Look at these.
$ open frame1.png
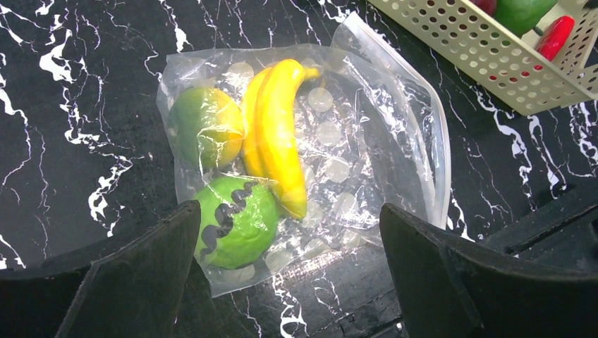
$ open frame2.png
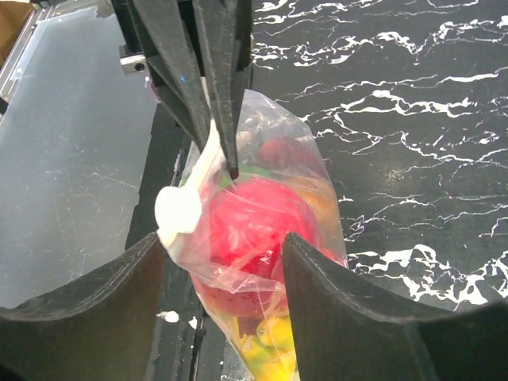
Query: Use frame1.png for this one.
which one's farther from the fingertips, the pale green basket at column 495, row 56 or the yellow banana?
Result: pale green basket
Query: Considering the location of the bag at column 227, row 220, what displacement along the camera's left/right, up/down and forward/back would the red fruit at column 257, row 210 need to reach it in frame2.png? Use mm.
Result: 14 left, 4 down and 6 back
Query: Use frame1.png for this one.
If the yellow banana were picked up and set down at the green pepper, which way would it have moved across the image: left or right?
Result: right
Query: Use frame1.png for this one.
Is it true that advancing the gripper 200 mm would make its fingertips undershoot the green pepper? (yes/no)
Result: Yes.
